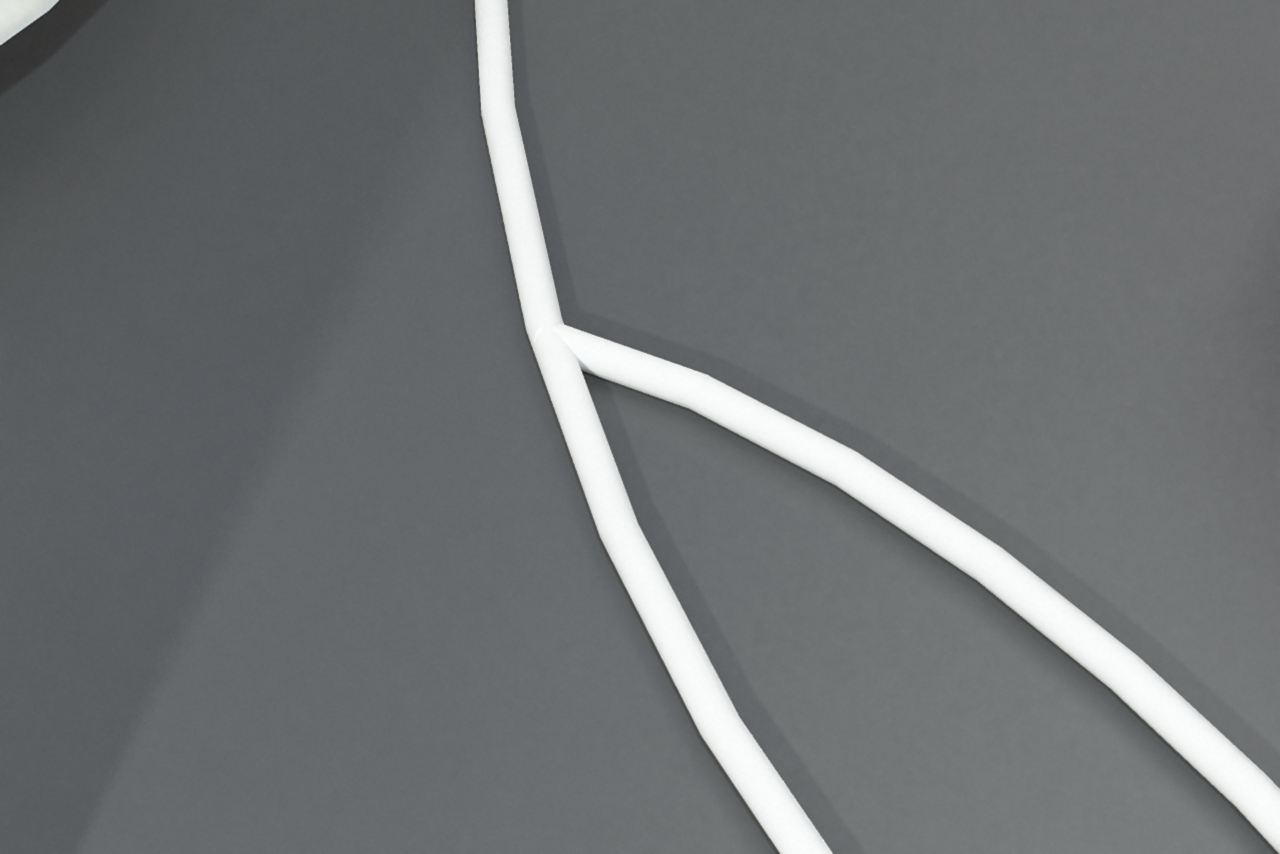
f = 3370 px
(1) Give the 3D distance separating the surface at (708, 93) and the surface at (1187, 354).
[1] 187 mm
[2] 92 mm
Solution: [2] 92 mm
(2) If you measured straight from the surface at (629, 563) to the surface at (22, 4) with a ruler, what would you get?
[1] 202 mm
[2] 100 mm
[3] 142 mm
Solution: [3] 142 mm
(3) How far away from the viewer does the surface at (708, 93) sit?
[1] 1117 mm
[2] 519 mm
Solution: [2] 519 mm
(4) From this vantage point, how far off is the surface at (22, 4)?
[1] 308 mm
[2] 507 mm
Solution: [2] 507 mm
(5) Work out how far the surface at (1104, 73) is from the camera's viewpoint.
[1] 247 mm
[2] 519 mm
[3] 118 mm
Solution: [2] 519 mm
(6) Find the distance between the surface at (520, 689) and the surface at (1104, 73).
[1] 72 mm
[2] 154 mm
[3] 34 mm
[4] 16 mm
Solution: [2] 154 mm
